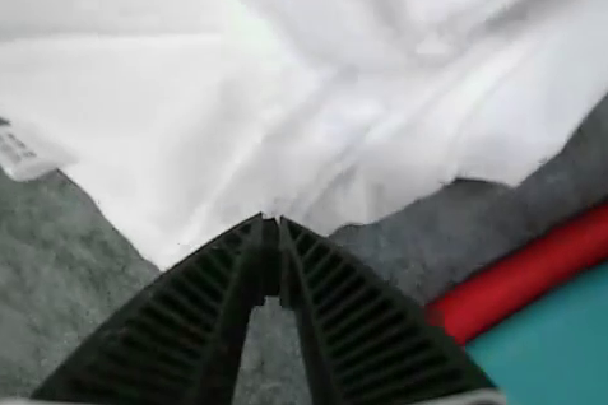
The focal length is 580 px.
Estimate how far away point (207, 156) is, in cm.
15.0
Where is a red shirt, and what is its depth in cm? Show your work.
Position in the image: (578, 240)
Edge pixels: (575, 218), (599, 262)
Span in the image = √((599 - 575)² + (262 - 218)²) = 50 px
Physical span ≈ 1.3 cm
Depth = focal length × physical span / span in the image = 580 × 1.3 / 50 = 15.1 cm
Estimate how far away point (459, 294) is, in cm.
17.8
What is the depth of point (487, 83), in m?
0.129
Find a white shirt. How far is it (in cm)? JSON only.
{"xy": [297, 23], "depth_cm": 13.5}
